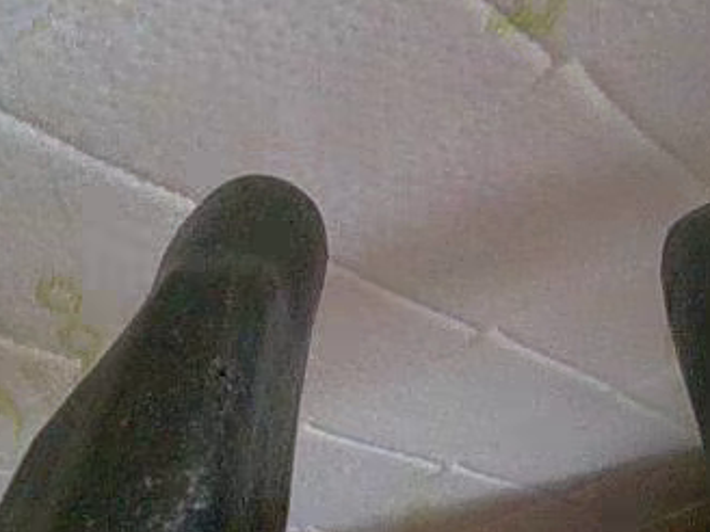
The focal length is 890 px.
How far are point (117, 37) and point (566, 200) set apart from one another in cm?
15.2

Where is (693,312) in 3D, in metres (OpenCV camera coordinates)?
(0.036, 0.005, 0.092)

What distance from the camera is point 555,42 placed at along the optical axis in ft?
0.757

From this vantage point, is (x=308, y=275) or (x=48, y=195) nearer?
(x=308, y=275)

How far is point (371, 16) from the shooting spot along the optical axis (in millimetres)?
220

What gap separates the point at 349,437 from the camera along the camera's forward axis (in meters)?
0.453

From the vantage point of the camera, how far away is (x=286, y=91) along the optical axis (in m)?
0.240

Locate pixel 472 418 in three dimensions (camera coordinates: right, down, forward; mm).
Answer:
(59, 76, 445)

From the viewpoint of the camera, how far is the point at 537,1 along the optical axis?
219mm

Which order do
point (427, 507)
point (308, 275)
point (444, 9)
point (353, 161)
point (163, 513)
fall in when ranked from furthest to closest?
point (427, 507)
point (353, 161)
point (444, 9)
point (308, 275)
point (163, 513)

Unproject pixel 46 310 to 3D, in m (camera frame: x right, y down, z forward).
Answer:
(-0.111, 0.016, 0.331)

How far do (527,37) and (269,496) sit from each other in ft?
0.590

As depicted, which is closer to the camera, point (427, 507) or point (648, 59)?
point (648, 59)

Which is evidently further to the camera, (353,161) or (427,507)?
(427,507)

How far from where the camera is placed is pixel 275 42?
22.5cm

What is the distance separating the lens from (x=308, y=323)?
0.094 meters

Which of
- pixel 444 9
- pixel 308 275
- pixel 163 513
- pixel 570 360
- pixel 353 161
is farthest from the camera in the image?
pixel 570 360

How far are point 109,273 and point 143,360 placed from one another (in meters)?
0.254

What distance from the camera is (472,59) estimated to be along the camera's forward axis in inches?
9.23

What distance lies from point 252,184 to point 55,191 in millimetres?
189

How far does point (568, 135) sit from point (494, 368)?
162 mm

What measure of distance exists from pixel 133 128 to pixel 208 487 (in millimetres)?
201

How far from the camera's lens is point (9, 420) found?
405 mm
